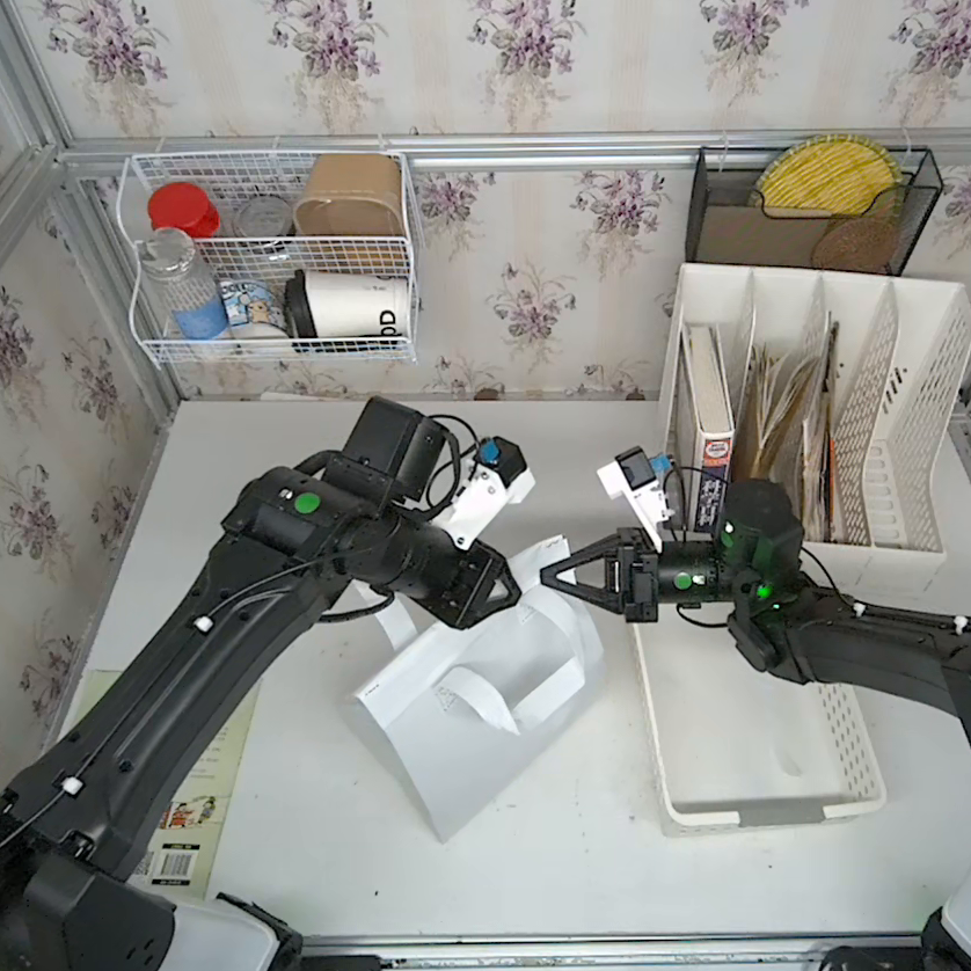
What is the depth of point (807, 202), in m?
0.979
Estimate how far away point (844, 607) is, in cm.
67.0
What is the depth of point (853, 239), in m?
0.976
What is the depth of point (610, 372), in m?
1.248
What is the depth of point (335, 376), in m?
1.246
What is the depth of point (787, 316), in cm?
102.2
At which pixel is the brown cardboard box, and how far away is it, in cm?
(351, 194), 88.9 cm
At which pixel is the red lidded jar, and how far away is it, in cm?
(173, 206), 92.8 cm
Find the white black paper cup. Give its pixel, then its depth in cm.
(342, 304), 94.1 cm
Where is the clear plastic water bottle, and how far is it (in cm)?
(187, 297), 92.7 cm
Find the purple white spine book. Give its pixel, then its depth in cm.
(707, 374), 90.8 cm
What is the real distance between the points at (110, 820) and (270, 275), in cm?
70.2
